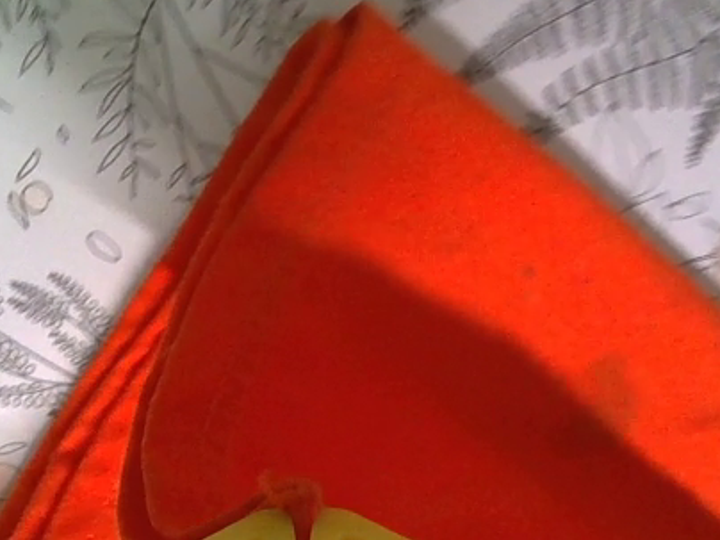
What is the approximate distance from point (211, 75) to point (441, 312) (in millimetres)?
75

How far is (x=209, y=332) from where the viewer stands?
14.9 cm

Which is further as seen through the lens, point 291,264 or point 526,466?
point 526,466

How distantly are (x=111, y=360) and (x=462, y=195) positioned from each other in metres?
0.086

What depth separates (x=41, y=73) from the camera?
12.7 centimetres

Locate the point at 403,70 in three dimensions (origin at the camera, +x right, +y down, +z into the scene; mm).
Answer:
(9, -41, 146)

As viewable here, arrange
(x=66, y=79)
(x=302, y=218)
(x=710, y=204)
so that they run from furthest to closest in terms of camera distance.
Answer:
1. (x=710, y=204)
2. (x=302, y=218)
3. (x=66, y=79)

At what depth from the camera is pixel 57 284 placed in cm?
14.0

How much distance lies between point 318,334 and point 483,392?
4.7 centimetres

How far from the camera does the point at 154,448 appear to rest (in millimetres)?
145

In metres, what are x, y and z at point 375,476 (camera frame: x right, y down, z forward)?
(0.004, 0.052, 0.173)

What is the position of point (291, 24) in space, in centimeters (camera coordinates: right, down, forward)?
(-1.4, -4.9, 13.8)

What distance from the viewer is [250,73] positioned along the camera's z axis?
13.9 centimetres

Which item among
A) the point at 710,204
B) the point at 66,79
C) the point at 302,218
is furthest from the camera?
the point at 710,204

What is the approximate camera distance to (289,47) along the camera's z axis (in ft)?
0.459

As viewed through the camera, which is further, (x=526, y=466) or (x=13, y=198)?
(x=526, y=466)

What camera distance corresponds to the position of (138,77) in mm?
133

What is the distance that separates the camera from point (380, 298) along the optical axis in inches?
6.35

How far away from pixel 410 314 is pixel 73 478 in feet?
0.281

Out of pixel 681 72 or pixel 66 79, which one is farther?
pixel 681 72

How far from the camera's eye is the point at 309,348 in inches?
6.24

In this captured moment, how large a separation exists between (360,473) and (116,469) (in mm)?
59
